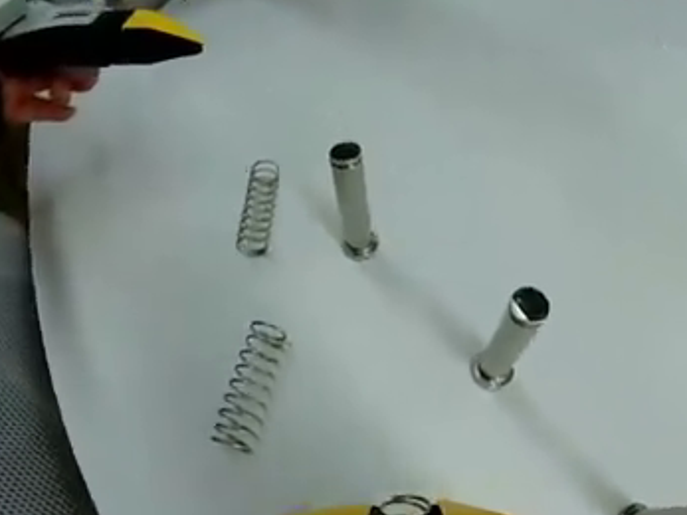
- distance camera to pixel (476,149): 22.8 cm
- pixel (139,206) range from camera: 24.0 cm
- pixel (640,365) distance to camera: 14.6 cm
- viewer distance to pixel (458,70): 27.8 cm
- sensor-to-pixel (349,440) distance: 14.8 cm
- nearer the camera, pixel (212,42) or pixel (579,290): Pixel (579,290)
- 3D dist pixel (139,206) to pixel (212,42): 21.7 cm
